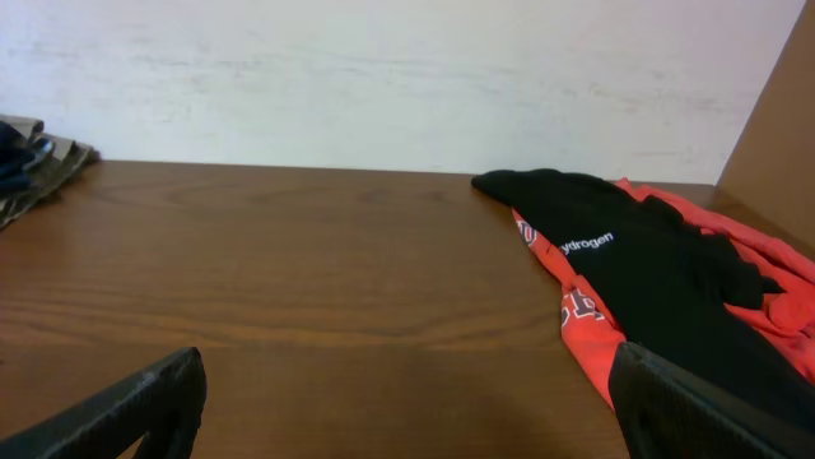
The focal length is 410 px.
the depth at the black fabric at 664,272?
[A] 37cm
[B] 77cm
A
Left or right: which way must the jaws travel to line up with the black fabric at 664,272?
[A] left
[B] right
B
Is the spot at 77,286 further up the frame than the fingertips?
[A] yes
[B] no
A
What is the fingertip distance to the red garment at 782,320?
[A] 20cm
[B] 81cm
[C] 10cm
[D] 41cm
D
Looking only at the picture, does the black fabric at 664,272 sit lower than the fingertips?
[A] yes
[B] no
B
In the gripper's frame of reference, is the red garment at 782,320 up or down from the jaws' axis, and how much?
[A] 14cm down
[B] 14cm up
A
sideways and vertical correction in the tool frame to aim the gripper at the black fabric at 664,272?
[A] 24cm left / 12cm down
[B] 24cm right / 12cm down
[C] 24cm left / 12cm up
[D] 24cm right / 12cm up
B
